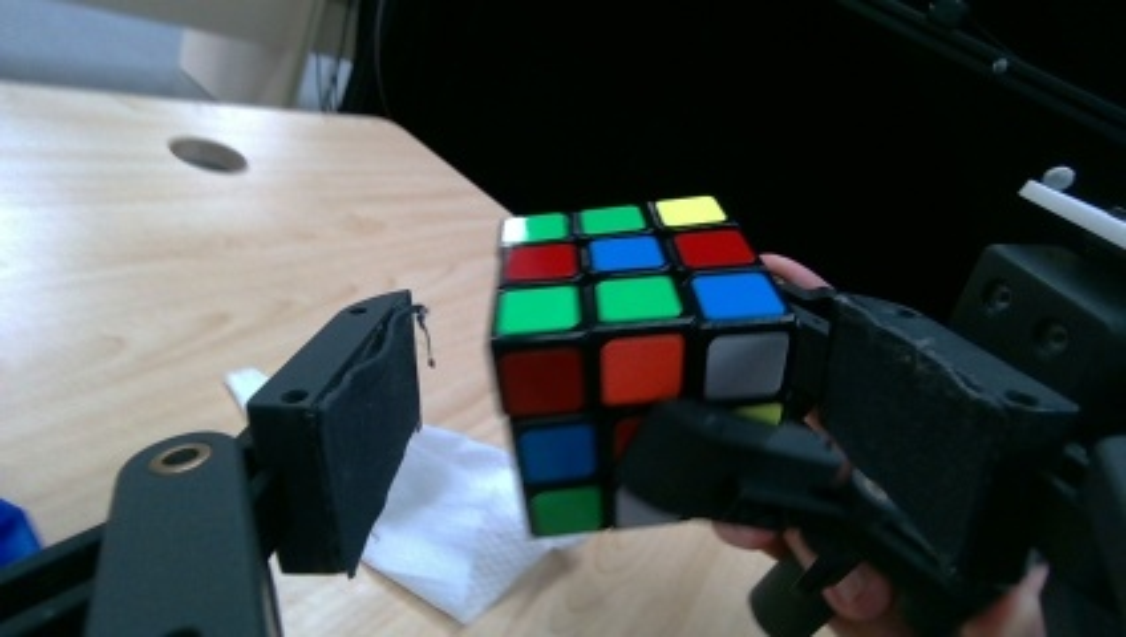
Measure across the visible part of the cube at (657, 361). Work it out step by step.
Physical size ≈ 5.5 cm
Edge pixels: (496, 379), (789, 347)
Size in pixels = √((789 − 496)² + (379 − 347)²) = 295 px
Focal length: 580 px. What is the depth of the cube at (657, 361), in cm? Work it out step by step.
Depth = focal length × physical size ÷ size in pixels = 580 × 5.5 ÷ 295 = 10.8 cm
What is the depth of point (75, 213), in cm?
30.7
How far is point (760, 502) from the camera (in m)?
0.109
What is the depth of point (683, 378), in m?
0.109
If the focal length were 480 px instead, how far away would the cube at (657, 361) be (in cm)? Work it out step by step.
Depth = focal length × physical size ÷ size in pixels = 480 × 5.5 ÷ 295 = 8.9 cm
